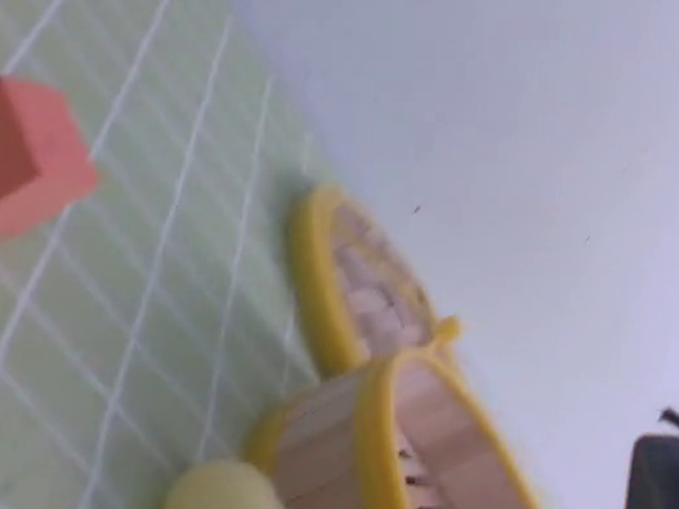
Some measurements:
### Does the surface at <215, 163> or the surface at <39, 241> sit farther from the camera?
I'd go with the surface at <215, 163>.

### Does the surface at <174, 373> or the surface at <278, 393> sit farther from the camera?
I'd go with the surface at <278, 393>.

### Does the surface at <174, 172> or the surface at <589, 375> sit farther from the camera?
I'd go with the surface at <589, 375>.

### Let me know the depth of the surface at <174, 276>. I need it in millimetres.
491 mm from the camera.

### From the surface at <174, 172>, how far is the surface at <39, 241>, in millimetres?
Estimated: 149 mm.

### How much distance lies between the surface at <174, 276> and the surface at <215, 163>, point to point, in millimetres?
The distance is about 125 mm.

